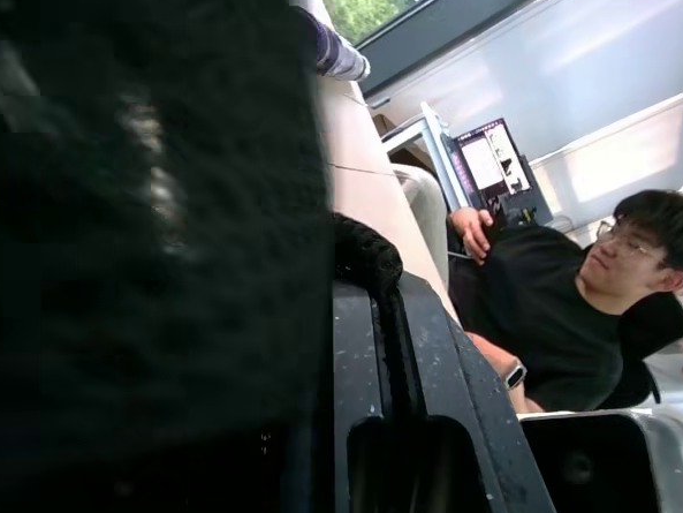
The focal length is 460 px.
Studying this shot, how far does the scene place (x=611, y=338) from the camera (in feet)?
3.16

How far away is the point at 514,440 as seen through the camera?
57 mm

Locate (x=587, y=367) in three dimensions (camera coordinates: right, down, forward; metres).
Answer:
(0.504, 0.227, 0.925)

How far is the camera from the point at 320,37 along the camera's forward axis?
433 mm

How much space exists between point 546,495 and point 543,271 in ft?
3.44

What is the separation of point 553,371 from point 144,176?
3.287 feet

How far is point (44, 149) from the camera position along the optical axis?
0.06 m

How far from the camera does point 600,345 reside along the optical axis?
944 millimetres

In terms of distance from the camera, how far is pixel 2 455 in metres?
0.06

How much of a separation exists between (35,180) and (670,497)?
136mm

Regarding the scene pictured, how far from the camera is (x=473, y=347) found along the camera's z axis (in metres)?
0.07

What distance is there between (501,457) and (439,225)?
742mm

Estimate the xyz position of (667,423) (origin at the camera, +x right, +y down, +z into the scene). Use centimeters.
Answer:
(7.5, 3.9, 10.4)

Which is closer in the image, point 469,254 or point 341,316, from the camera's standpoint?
point 341,316

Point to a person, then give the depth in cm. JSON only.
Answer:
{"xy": [589, 319], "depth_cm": 96.5}

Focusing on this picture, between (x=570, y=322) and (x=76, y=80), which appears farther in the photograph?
(x=570, y=322)

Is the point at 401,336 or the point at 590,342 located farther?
the point at 590,342

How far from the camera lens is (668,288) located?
0.93 metres
